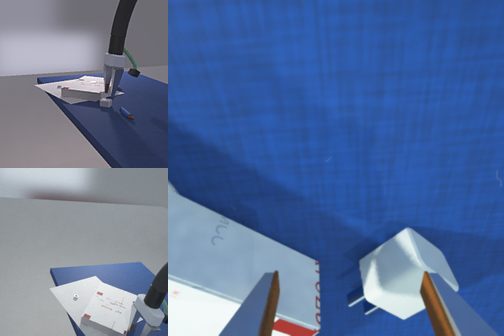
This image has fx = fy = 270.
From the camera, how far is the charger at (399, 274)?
It's about 4.6 inches away.
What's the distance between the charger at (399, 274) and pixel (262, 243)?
Approximately 2.5 inches.
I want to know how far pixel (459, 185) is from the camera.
Estimated at 4.7 inches.
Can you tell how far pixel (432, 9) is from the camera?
I'd say 3.2 inches.
